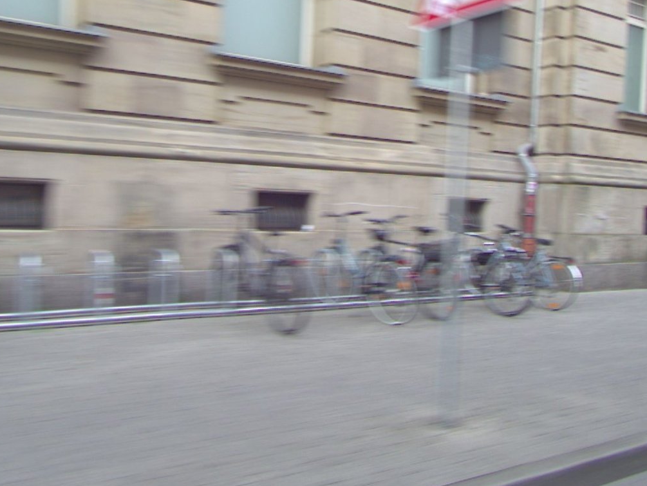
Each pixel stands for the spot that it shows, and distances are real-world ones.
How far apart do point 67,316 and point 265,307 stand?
1.97 meters

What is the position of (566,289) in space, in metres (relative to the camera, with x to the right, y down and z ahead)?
(3.11, 0.56, 8.64)

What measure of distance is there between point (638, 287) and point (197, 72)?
324 inches

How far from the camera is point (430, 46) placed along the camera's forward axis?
4.23 metres

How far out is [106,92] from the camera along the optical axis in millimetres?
6831

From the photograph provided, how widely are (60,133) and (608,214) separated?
29.4 feet

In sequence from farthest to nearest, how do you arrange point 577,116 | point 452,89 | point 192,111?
point 577,116
point 192,111
point 452,89

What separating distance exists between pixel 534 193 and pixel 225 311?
20.0 feet

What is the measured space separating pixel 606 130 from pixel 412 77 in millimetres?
4091

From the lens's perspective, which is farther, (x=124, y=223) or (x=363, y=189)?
(x=363, y=189)

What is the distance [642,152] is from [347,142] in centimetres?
639

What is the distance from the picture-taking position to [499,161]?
10.7 m

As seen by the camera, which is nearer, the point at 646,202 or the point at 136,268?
the point at 136,268

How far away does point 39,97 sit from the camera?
649 cm

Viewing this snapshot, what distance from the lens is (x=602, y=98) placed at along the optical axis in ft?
37.3

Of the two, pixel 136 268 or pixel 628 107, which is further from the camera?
pixel 628 107

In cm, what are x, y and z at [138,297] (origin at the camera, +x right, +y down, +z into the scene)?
(-207, 59, 692)

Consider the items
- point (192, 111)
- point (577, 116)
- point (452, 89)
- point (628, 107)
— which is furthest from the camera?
point (628, 107)

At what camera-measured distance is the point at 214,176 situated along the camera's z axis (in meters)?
7.45

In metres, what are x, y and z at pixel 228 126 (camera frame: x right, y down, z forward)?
(-1.20, -1.39, 7.75)

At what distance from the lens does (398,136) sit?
9503 mm

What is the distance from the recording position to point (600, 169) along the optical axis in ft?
36.7

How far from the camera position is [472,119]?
10.5m
